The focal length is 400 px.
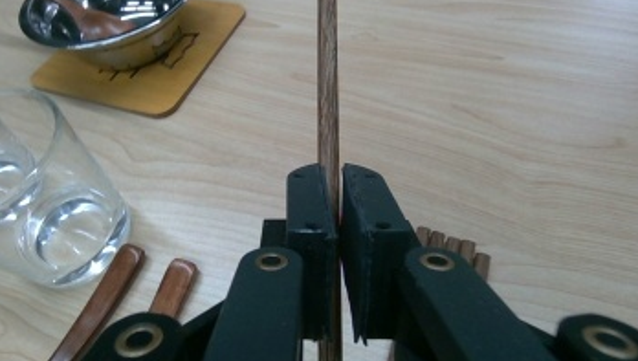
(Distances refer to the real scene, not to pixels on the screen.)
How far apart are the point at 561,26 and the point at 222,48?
0.264 m

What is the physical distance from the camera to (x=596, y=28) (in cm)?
30.5

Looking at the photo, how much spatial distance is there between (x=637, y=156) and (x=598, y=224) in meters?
0.057

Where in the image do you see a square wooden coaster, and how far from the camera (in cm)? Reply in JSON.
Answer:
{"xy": [175, 66], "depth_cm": 30.4}

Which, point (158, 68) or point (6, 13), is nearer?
point (158, 68)

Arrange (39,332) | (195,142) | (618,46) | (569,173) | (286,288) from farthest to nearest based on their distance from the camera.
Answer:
(618,46) → (195,142) → (569,173) → (39,332) → (286,288)

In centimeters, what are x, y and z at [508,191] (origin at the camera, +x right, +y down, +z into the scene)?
(10.7, 0.6, 23.1)

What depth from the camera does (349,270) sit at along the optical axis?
8.7cm

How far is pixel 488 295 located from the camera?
2.46 inches

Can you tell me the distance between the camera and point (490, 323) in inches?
2.24

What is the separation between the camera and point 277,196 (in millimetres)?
238

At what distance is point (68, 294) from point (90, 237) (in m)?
0.032

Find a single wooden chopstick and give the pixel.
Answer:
(329, 63)

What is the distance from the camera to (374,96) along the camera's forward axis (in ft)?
0.917

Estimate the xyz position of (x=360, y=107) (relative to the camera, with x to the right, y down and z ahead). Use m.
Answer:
(0.028, -0.050, 0.274)

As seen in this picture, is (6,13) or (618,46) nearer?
(618,46)

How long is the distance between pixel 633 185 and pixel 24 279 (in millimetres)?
345

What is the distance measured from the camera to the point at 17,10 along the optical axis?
377 millimetres

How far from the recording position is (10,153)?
212 mm
